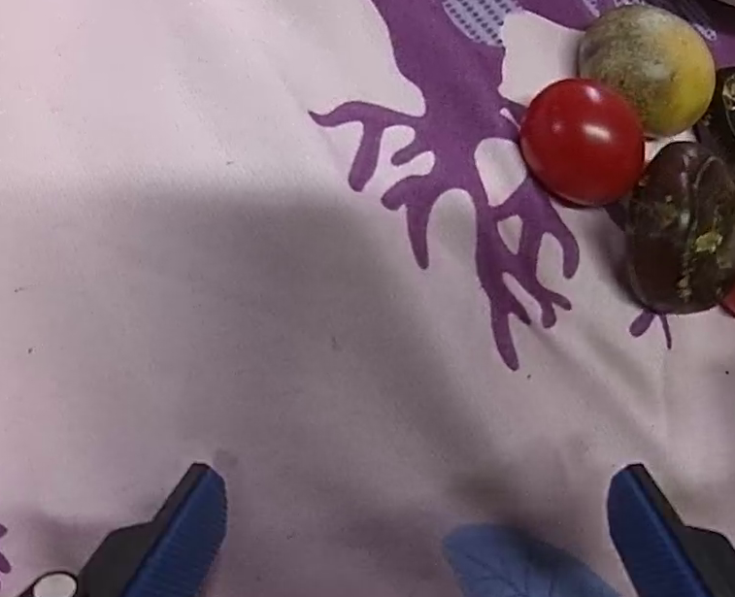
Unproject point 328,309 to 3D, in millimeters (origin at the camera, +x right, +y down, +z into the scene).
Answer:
(-9, 2, 133)

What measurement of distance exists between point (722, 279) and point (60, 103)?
0.17 meters

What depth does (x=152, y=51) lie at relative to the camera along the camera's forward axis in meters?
0.14

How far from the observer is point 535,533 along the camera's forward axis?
0.432 feet

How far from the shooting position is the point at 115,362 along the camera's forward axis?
0.12 m

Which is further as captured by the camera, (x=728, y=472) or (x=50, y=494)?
(x=728, y=472)

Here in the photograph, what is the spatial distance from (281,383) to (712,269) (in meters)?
0.10

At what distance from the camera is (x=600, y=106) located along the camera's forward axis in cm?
12.9

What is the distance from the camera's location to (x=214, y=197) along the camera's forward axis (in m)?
0.13

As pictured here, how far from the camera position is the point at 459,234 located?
142 mm

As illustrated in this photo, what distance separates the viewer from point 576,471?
0.14m

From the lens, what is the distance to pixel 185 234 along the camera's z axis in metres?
0.13

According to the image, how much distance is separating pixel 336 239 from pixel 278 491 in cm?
5.8

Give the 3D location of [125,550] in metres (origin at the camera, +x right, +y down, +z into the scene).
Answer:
(-0.040, 0.040, 0.084)

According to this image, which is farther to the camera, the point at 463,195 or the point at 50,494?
the point at 463,195

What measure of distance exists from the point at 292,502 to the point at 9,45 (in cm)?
13.7

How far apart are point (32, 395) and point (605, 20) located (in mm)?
173

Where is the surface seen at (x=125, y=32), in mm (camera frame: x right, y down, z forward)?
(-64, -69, 135)

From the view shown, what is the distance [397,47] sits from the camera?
0.15 metres

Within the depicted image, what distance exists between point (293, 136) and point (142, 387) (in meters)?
0.07
